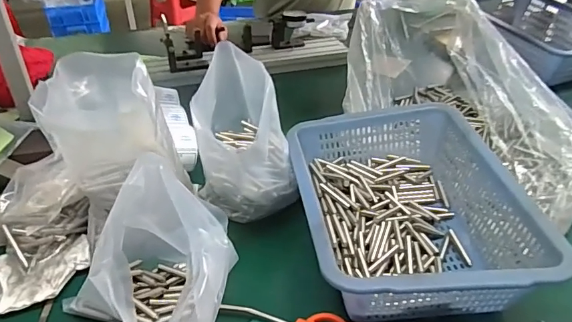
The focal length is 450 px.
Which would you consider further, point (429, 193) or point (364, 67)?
point (364, 67)

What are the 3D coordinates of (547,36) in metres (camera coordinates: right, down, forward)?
(0.683, -0.324, 1.205)

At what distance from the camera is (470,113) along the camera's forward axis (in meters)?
0.84

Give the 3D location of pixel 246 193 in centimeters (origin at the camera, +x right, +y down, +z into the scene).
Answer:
(-4.6, 3.8, 52.4)

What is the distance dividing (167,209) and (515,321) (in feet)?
1.25

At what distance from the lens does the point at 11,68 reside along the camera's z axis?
764 mm

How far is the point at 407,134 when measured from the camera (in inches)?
24.98

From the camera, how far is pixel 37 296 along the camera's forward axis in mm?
471

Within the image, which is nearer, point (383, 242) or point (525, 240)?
point (525, 240)

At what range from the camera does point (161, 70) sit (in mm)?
947

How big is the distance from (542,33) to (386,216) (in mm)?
927

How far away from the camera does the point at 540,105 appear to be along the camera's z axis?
2.411ft

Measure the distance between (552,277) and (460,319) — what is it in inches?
5.46

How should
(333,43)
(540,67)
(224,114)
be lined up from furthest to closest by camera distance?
1. (333,43)
2. (540,67)
3. (224,114)

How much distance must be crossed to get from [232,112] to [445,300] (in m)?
0.34

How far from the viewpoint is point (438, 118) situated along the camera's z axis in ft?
2.04

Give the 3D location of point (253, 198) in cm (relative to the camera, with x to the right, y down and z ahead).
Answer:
(-3.8, 4.4, 52.8)

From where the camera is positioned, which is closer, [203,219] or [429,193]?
[203,219]

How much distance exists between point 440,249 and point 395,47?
50.9cm

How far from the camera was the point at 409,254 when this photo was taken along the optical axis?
51.3 centimetres

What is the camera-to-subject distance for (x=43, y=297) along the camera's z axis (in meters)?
0.47

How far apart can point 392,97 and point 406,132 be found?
285 millimetres

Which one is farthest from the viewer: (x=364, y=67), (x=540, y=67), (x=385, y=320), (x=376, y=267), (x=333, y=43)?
(x=333, y=43)
